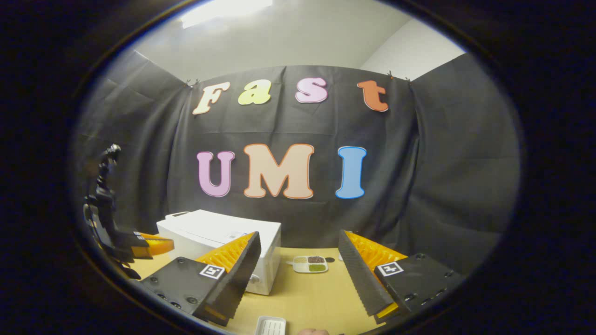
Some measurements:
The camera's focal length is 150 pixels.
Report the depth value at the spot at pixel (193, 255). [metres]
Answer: 0.320 metres
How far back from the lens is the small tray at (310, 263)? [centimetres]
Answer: 59.2 centimetres
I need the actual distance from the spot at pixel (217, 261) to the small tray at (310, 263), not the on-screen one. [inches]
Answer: 26.8 inches
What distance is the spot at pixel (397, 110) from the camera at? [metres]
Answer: 0.732 metres
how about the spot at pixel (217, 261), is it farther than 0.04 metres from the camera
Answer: yes
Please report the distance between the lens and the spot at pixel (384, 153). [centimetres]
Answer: 75.3 centimetres
